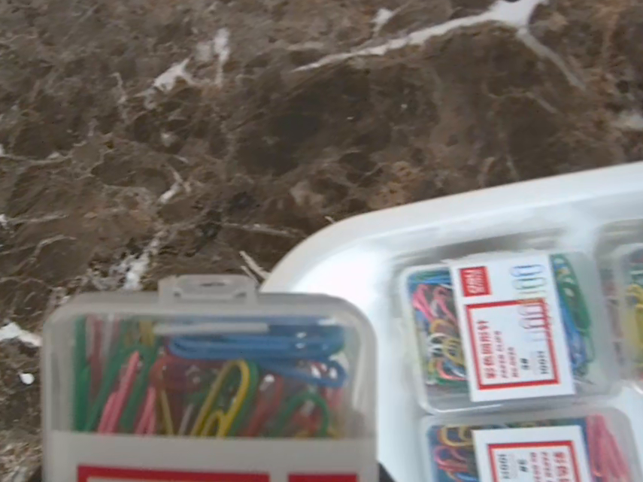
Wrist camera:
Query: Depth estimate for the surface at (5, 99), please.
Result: 22.5 cm
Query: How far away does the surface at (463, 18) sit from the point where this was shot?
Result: 25.0 cm
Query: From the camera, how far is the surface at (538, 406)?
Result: 20.9 cm
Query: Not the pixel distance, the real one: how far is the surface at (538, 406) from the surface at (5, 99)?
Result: 26.4 cm
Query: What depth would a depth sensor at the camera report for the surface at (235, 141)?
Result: 23.4 cm
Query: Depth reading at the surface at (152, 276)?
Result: 22.4 cm
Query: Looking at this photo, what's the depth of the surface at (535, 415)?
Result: 20.9 cm
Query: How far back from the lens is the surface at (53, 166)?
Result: 22.4 cm
